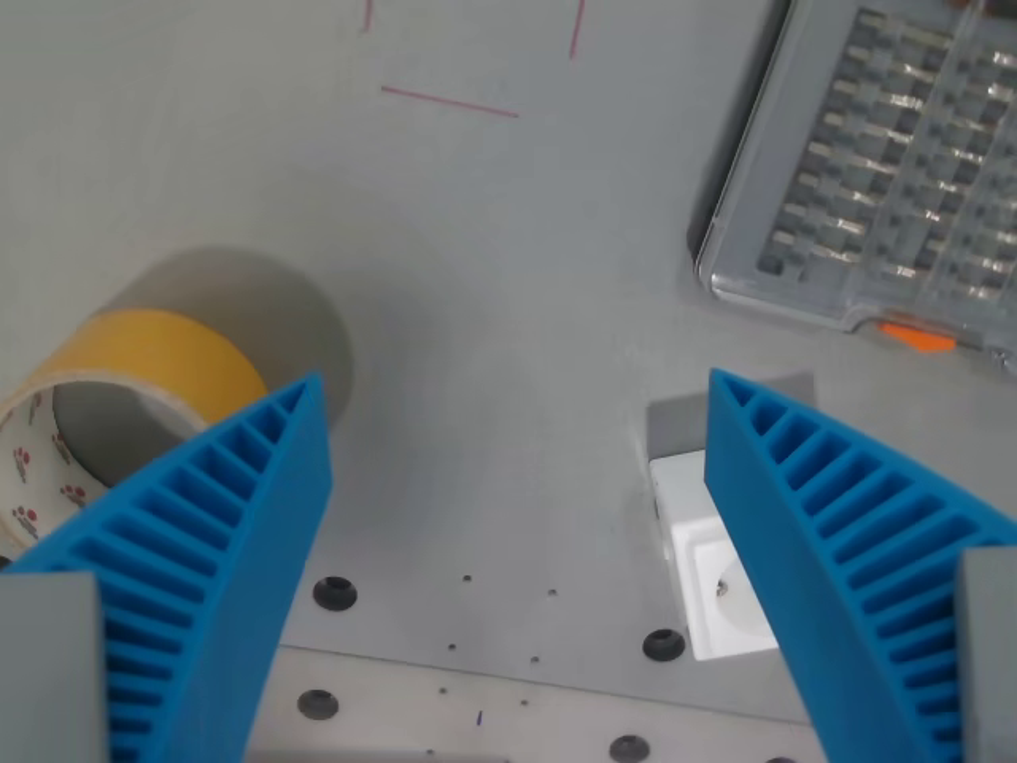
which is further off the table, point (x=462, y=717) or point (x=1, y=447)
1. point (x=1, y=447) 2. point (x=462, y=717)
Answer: 1
